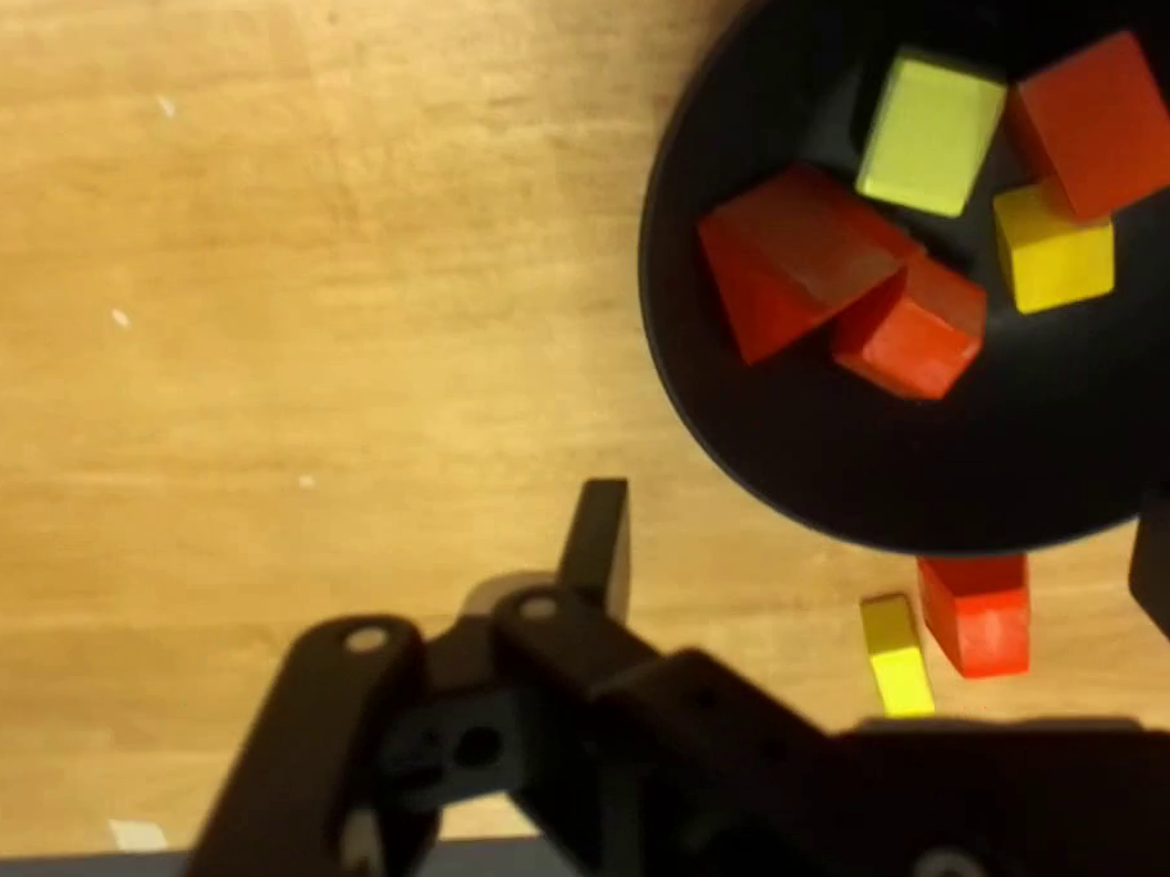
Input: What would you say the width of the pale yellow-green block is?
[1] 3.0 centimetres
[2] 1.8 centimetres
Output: 1
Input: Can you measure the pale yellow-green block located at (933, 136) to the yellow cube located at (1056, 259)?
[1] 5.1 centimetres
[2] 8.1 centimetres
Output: 1
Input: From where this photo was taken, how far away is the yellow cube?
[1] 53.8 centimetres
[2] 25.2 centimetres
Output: 2
